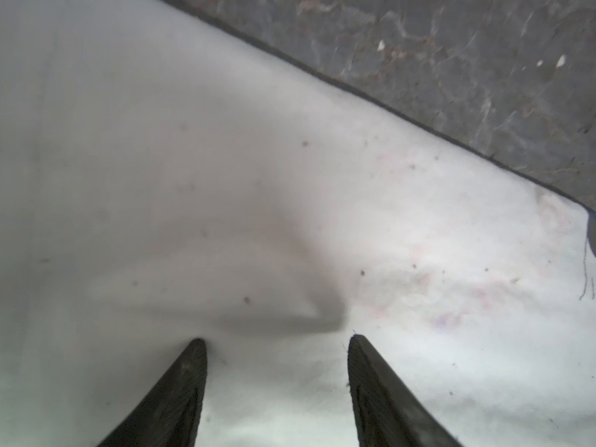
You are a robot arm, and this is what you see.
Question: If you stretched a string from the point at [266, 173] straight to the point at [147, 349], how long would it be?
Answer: About 74 millimetres.

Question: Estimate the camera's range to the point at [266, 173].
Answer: About 92 millimetres.

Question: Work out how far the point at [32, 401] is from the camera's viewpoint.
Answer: About 77 millimetres.

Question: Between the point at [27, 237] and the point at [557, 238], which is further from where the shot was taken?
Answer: The point at [557, 238].

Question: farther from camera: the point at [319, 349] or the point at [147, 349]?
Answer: The point at [319, 349].

